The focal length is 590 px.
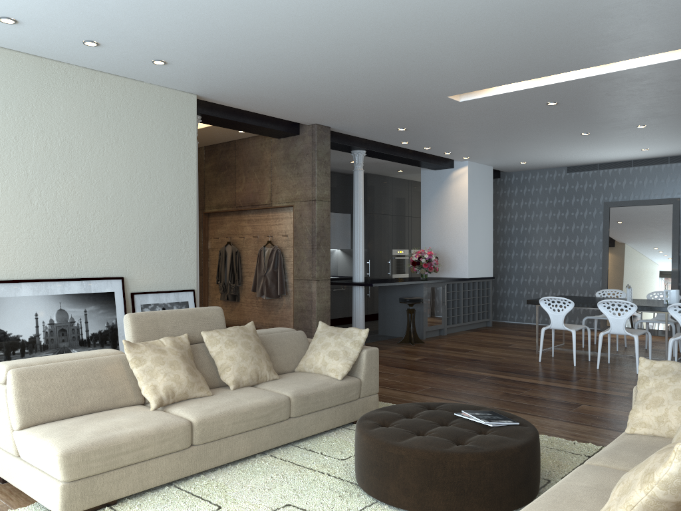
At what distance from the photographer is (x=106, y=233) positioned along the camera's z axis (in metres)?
5.36

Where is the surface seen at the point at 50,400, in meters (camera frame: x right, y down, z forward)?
(-1.66, 0.83, 3.38)

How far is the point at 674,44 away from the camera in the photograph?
15.3ft

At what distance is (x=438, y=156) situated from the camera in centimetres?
1014

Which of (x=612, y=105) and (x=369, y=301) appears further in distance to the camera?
(x=369, y=301)

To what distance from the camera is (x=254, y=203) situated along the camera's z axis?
8210mm

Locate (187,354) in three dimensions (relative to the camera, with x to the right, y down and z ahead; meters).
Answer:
(-1.04, 0.67, 4.02)

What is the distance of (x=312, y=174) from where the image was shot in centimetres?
747

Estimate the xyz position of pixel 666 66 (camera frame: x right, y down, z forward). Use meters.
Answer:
(2.87, -1.66, 5.20)

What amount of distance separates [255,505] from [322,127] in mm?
5310

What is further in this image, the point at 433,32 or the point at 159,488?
the point at 433,32

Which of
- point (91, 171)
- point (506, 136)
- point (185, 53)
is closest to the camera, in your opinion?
point (185, 53)

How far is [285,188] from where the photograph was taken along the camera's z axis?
25.6ft

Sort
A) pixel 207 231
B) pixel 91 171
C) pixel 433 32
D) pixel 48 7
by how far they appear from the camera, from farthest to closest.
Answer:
pixel 207 231, pixel 91 171, pixel 433 32, pixel 48 7

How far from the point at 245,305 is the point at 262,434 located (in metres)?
4.73

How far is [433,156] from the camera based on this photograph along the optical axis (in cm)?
1002

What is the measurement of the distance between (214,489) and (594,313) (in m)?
9.09

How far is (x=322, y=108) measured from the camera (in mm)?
6680

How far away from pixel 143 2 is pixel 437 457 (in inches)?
132

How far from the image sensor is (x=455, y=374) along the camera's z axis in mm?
6597

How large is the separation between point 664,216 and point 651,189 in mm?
524

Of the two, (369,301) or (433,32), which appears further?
(369,301)

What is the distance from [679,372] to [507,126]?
4.95 meters
